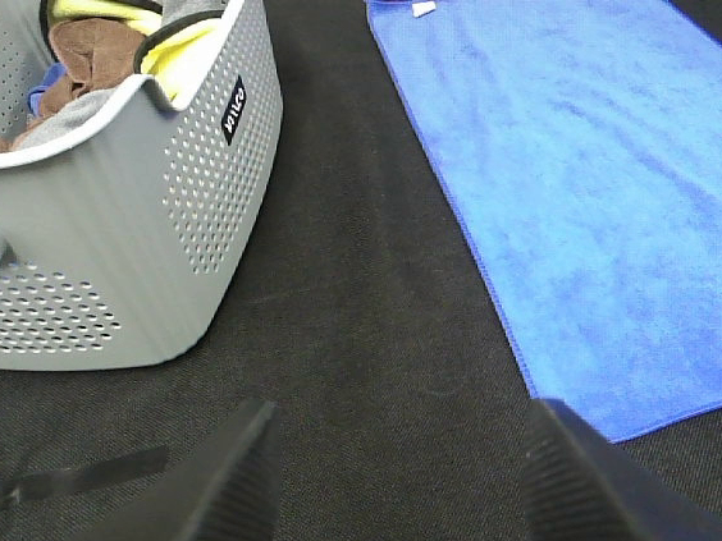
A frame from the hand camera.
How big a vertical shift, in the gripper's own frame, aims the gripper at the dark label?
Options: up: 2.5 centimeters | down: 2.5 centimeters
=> up: 2.5 centimeters
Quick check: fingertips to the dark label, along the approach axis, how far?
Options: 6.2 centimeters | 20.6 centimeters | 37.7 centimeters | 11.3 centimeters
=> 37.7 centimeters
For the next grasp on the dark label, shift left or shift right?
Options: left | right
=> left
